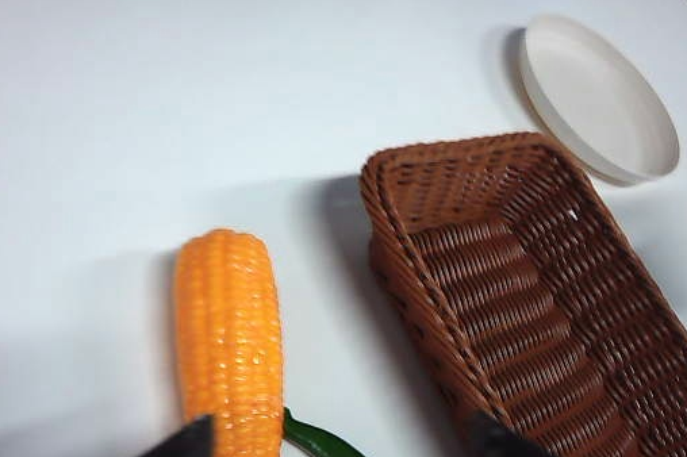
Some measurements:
As viewed by the camera, the basket seen at (x=563, y=325) sits, relative to the gripper fingers, on the right.
As the camera sees it, getting the basket seen at (x=563, y=325) to the corn seen at (x=227, y=371) takes a move of 196 millimeters to the left, 15 millimeters down and 162 millimeters back.
